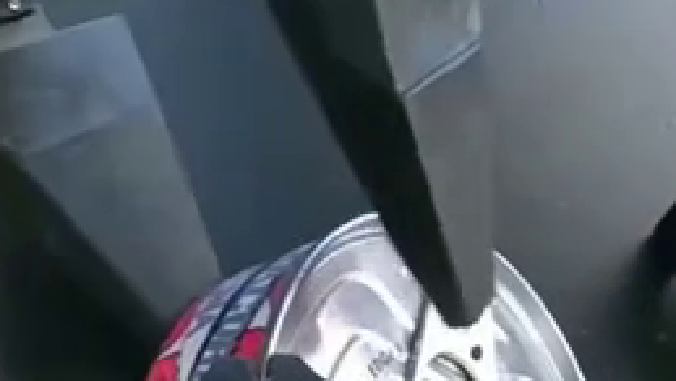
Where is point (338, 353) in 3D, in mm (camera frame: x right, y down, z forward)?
(0, 22, 117)

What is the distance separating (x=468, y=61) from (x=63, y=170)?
0.221 ft

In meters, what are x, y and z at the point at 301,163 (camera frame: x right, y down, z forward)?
(-0.010, -0.007, 0.220)

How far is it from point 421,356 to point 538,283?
0.293ft

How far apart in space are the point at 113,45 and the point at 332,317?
2.91 inches

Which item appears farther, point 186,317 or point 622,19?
point 622,19

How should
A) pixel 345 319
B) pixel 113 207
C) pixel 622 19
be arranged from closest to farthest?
pixel 345 319 → pixel 113 207 → pixel 622 19

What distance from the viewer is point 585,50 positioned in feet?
0.828

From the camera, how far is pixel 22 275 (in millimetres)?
193

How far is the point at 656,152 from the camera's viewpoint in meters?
0.235

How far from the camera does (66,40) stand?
152 mm

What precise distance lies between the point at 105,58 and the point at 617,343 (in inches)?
5.12

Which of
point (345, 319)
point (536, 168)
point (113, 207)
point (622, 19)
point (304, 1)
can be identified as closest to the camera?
point (304, 1)

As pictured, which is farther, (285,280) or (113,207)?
(113,207)

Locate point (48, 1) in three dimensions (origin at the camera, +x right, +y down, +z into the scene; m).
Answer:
(-0.084, -0.055, 0.241)

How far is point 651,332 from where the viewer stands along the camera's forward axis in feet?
0.677

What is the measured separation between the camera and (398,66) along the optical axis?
4.02 inches

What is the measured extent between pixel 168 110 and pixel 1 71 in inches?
3.40

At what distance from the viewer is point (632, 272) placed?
21.4 centimetres

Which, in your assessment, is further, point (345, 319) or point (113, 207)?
point (113, 207)

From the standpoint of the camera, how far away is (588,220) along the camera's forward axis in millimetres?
221

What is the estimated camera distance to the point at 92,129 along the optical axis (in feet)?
0.483

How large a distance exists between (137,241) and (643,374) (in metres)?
0.120
